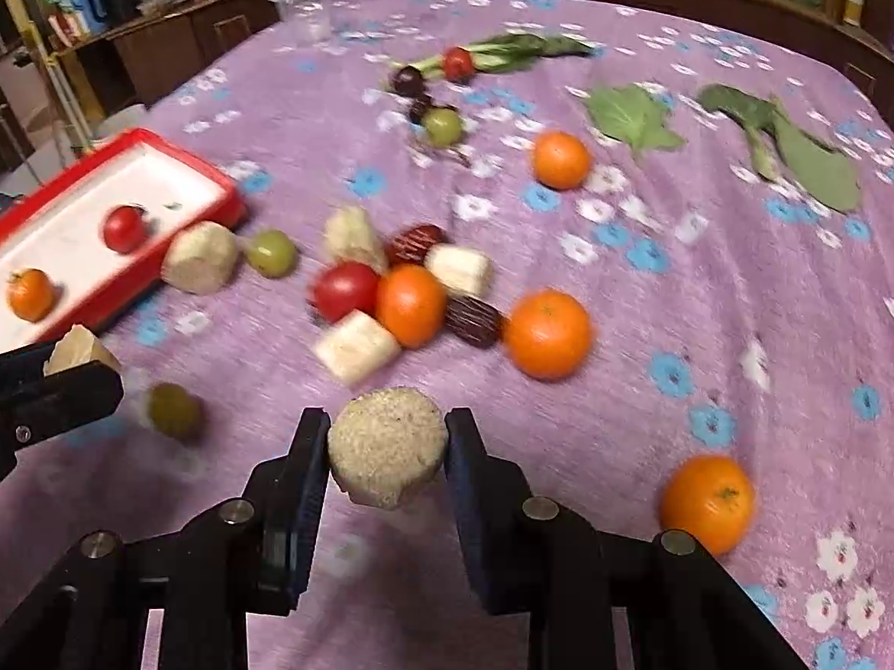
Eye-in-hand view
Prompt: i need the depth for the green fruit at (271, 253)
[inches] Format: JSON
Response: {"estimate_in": 9.5}

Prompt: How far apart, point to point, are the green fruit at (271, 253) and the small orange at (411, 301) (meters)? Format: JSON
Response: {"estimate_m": 0.091}

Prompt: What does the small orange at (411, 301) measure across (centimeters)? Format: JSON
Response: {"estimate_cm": 3.3}

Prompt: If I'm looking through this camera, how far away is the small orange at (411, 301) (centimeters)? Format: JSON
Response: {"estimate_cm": 18.9}

